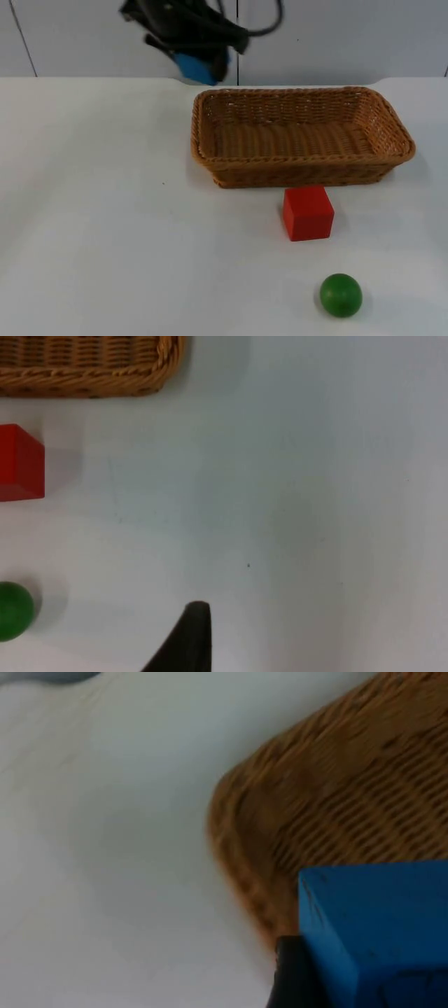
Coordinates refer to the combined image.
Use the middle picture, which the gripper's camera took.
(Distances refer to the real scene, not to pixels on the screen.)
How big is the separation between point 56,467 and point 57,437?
0.092ft

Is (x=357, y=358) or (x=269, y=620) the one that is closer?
(x=269, y=620)

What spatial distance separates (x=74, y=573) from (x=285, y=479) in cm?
19.4

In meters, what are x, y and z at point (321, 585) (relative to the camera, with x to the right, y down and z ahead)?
(0.080, 0.056, 0.347)

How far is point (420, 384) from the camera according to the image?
38.7 cm

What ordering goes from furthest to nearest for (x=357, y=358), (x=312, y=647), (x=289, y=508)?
(x=357, y=358)
(x=289, y=508)
(x=312, y=647)

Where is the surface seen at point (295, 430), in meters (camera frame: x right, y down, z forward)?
(0.064, -0.077, 0.380)

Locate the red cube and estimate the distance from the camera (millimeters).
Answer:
[19, 463], 332 millimeters

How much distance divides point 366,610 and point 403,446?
0.478 feet

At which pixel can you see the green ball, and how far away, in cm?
[14,611], 31.7 cm

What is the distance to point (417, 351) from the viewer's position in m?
0.40

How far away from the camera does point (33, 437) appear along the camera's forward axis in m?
0.37

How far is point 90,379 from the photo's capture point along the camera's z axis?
1.052 feet

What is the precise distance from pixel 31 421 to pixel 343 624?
32.2cm

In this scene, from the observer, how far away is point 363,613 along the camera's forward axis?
0.34m

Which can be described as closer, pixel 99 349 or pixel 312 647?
pixel 312 647

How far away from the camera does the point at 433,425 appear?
0.38m

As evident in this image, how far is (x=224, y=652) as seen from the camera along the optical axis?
33.7 centimetres

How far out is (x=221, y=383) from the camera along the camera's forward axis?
1.290ft
